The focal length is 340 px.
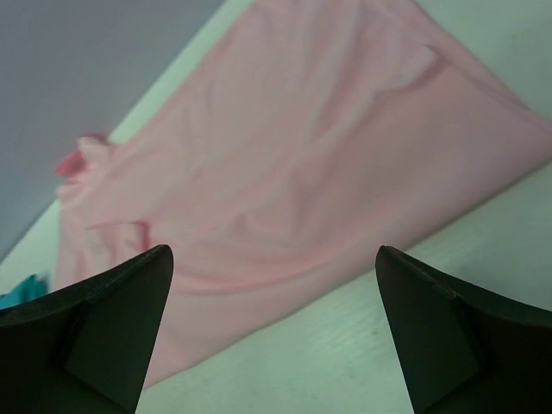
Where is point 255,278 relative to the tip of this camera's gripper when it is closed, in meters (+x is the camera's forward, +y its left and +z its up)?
(0.153, 0.014, -0.045)

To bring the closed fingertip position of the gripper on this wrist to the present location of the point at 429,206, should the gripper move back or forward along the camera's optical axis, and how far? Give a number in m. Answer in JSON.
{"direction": "forward", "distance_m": 0.083}

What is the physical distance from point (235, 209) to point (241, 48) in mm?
180

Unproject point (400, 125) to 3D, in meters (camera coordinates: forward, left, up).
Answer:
(0.255, -0.095, 0.060)

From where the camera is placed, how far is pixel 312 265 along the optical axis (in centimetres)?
27.3

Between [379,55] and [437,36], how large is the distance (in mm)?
43

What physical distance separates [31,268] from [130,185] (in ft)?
0.931

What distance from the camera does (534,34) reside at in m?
0.216

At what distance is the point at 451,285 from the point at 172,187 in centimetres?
34.4

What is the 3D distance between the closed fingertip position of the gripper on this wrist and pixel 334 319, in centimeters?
13.4

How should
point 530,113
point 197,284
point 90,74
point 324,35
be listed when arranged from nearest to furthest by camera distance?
point 530,113 → point 324,35 → point 197,284 → point 90,74

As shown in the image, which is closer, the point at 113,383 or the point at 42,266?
the point at 113,383

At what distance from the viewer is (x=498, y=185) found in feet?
0.694

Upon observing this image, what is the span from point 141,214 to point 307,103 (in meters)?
0.245

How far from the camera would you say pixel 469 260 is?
0.698ft

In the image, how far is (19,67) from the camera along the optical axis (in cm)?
38.9

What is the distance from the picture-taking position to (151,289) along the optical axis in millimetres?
125

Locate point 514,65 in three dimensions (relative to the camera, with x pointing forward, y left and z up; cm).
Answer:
(21.9, -15.7, 9.1)

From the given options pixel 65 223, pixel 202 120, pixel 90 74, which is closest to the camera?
pixel 202 120

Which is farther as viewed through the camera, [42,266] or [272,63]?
[42,266]

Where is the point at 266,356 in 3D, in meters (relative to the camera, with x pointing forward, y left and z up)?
(0.281, 0.006, -0.125)

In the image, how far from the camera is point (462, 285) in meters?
0.095

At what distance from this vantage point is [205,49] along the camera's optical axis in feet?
1.331

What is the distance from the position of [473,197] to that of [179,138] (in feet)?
1.023

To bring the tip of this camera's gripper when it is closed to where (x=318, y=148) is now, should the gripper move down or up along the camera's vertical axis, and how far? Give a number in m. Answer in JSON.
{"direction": "up", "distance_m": 0.068}

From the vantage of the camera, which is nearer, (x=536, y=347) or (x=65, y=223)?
(x=536, y=347)

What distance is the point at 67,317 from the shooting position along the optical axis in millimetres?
76
